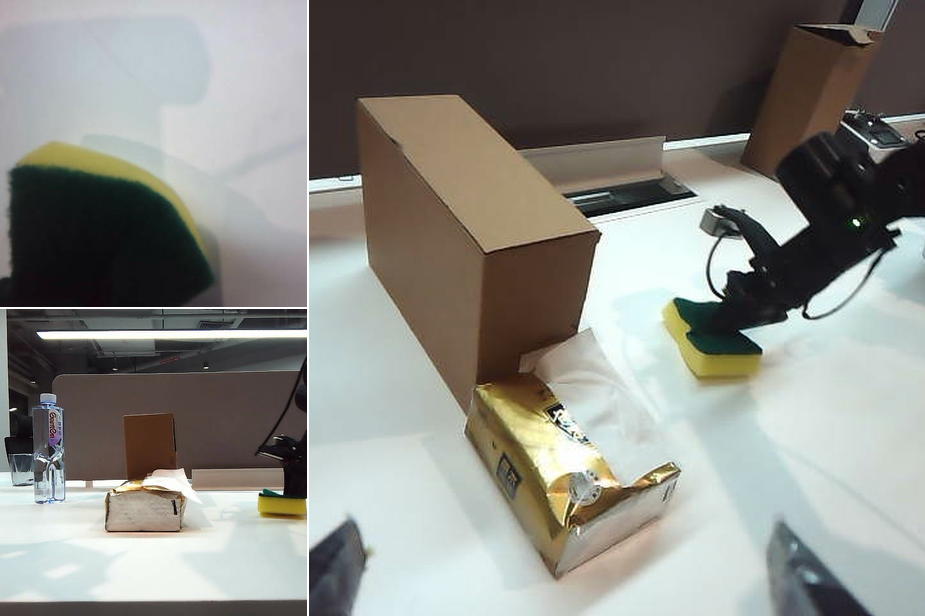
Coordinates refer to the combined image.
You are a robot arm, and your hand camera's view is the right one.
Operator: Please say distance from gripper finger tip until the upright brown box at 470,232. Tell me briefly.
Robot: roughly 0.309 m
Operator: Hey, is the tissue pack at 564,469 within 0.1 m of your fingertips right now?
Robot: no
